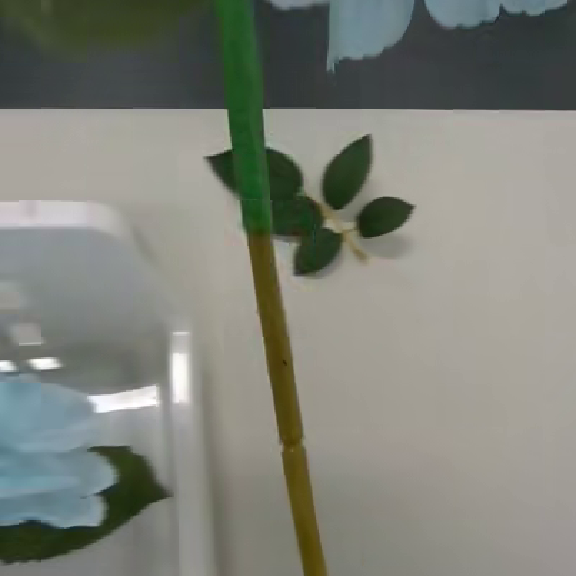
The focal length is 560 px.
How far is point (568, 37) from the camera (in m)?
1.943
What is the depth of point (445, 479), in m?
0.360
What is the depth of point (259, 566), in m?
0.314
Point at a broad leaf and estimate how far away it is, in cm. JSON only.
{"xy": [345, 176], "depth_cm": 41.5}
